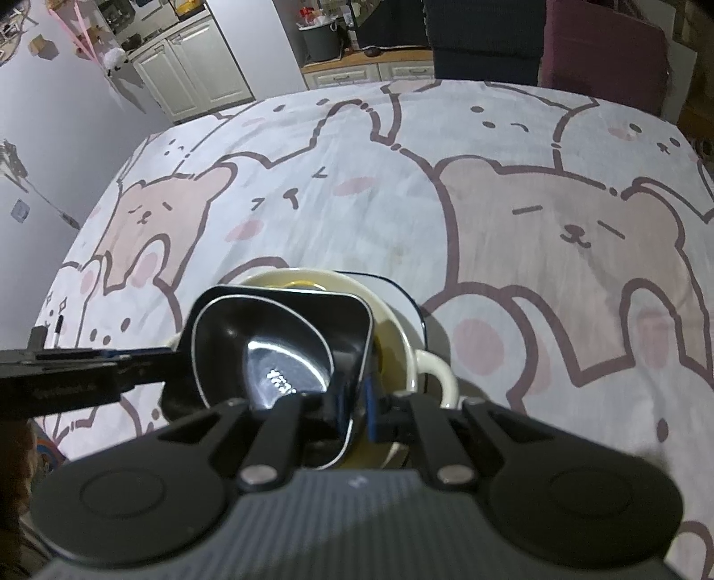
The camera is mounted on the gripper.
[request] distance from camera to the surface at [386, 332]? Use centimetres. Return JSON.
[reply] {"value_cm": 22}
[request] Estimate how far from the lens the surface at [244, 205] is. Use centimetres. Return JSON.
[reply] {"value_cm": 40}
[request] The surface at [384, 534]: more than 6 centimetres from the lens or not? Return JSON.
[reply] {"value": false}
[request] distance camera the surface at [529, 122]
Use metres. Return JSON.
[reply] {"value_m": 0.36}
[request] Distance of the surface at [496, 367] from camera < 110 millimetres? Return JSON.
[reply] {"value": false}
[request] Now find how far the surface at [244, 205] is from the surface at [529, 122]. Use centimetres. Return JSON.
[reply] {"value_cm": 40}
